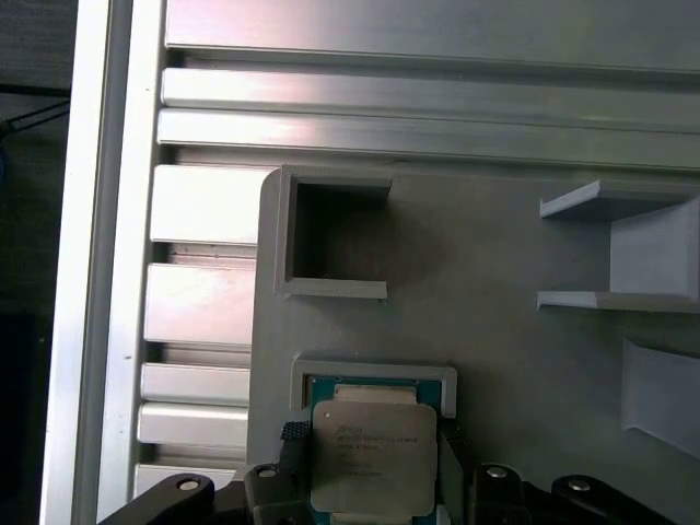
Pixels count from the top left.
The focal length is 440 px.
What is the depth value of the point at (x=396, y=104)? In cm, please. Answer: ~17 cm
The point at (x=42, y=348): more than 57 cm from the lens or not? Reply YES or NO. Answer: YES
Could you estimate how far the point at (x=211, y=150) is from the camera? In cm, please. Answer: ~18 cm
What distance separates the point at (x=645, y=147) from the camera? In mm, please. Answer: ~173 mm
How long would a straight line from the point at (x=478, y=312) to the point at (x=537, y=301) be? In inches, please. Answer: ~1 in
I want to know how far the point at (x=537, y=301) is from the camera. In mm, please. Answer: ~163 mm
